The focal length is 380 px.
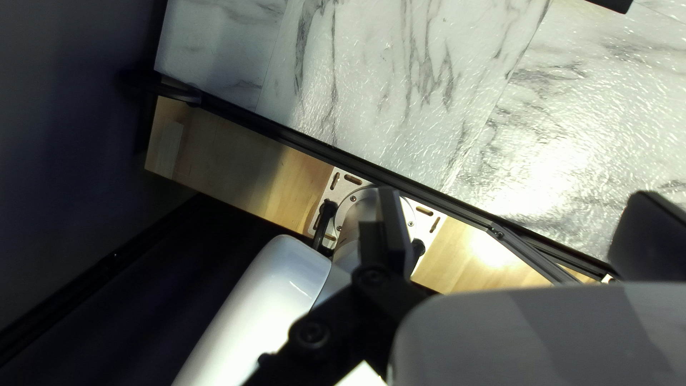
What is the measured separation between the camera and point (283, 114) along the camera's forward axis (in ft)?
1.867

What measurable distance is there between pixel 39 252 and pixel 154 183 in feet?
0.840

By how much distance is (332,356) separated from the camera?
97 millimetres

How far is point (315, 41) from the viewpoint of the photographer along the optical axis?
52.6cm

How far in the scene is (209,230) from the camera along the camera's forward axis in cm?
96.3

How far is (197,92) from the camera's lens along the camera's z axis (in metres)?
0.560

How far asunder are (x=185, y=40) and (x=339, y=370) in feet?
1.855

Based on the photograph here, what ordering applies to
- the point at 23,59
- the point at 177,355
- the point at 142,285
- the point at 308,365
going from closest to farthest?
1. the point at 308,365
2. the point at 23,59
3. the point at 177,355
4. the point at 142,285

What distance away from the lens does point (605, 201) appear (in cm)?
55.6

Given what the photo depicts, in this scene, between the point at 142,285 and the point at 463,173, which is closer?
the point at 463,173

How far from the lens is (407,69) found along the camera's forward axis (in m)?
0.525

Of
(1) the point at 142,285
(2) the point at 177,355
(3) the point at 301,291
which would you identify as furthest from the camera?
(1) the point at 142,285

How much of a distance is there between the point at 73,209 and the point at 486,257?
2.062 ft

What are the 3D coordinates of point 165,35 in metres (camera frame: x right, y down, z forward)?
(-0.250, -0.236, 0.547)

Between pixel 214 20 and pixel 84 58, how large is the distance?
16.6cm

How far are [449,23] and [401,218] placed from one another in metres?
0.453

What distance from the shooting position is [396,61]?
523 mm

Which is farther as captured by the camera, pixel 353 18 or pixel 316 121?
pixel 316 121

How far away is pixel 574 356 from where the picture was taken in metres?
0.068

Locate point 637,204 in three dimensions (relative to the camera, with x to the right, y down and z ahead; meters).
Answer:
(0.104, 0.000, 0.139)

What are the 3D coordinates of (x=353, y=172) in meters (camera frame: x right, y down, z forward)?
(0.014, -0.047, 0.580)

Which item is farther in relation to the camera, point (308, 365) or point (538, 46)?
point (538, 46)

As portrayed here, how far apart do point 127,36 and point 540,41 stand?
0.541 m
